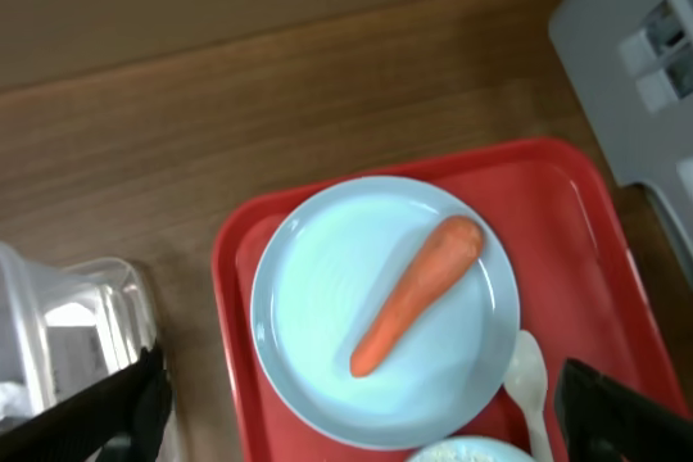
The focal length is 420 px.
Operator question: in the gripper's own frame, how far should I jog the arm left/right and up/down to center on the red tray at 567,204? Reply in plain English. The sideways and vertical offset from the gripper's axis to the red tray at 567,204 is 162 millimeters right and 52 millimeters down.
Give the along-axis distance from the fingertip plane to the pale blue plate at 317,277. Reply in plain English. In the pointing direction, the distance still to close between the jaws and the pale blue plate at 317,277 is 190 millimeters.
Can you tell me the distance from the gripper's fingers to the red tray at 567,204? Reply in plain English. The Euclidean distance from the gripper fingertips to the red tray at 567,204 is 288 millimeters.
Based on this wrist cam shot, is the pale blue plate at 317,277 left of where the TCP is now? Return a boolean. True
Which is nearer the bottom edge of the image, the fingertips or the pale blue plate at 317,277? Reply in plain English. The fingertips are closer to the bottom edge than the pale blue plate at 317,277.
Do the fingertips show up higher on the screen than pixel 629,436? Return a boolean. True.
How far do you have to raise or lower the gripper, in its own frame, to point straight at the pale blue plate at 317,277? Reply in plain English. For the arm to point straight at the pale blue plate at 317,277, its up/down shift in the tool frame is 93 millimeters down.
